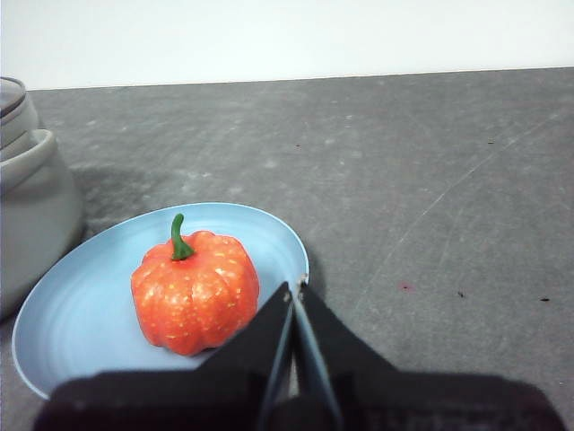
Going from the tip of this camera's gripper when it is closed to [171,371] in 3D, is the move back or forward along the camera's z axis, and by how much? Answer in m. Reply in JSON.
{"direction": "back", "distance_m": 0.076}

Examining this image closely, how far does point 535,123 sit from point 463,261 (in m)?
0.285

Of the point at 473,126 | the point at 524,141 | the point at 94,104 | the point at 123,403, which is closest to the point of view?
the point at 123,403

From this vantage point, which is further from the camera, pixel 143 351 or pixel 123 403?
pixel 143 351

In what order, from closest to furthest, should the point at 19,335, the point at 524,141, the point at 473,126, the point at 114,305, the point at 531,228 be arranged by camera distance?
1. the point at 19,335
2. the point at 114,305
3. the point at 531,228
4. the point at 524,141
5. the point at 473,126

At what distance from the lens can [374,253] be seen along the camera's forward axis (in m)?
0.327

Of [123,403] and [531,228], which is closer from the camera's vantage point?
[123,403]

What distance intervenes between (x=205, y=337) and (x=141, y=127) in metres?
0.474

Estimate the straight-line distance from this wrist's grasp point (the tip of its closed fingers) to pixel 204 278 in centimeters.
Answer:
11.8

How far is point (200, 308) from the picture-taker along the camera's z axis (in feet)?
0.759

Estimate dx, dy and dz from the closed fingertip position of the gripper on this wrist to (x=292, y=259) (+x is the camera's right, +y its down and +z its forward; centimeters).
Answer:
(-0.1, 0.9, 17.6)

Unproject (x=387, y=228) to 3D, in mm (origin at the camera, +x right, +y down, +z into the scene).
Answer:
(81, 12, 352)

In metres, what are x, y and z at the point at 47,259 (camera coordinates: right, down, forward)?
(-0.186, 0.034, 0.307)

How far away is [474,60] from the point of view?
681 mm

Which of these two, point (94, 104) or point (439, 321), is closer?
point (439, 321)

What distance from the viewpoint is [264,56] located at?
0.751m

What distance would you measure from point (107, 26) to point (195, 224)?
0.617 meters

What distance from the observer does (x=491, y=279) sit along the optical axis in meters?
0.290

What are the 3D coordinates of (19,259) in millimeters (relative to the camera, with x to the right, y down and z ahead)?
(-192, 31, 284)

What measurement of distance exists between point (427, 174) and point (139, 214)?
0.299 meters

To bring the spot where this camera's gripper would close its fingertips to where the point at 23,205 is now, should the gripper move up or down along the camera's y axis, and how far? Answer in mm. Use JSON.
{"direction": "up", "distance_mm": 32}

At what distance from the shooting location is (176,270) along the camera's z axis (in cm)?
24.6

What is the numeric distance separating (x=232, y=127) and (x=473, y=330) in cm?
43.5

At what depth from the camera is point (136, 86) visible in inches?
32.65

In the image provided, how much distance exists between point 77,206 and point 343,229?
232mm

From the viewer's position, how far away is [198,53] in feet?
2.536

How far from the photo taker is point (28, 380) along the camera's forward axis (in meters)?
0.229
